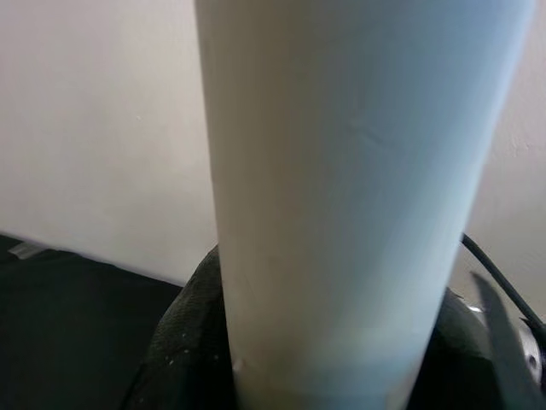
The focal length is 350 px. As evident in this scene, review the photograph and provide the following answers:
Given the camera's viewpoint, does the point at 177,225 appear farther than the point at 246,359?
Yes

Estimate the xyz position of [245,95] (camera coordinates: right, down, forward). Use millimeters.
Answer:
(-5, -17, 53)

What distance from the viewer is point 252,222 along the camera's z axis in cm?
6.0

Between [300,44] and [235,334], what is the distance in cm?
4.9

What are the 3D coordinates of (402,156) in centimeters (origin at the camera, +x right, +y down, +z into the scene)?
(1.9, -0.8, 5.5)

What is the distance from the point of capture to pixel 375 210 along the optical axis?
0.189 ft

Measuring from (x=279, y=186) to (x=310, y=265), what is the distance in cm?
1.5

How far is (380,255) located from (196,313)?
35mm

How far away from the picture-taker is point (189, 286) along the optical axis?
0.074m

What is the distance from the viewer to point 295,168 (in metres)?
0.054

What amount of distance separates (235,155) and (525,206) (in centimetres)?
34.1

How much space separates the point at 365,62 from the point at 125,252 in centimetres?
45.8

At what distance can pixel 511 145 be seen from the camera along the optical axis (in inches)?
11.57

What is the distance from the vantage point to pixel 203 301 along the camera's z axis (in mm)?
67

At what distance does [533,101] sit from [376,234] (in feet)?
0.974

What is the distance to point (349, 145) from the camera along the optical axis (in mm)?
53

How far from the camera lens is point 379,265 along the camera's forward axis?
61 mm

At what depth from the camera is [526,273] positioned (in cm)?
33.3

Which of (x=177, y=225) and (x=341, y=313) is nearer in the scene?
(x=341, y=313)

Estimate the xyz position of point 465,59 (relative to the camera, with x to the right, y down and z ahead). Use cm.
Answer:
(2.7, -2.1, 5.1)

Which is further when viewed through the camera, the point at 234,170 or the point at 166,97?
the point at 166,97
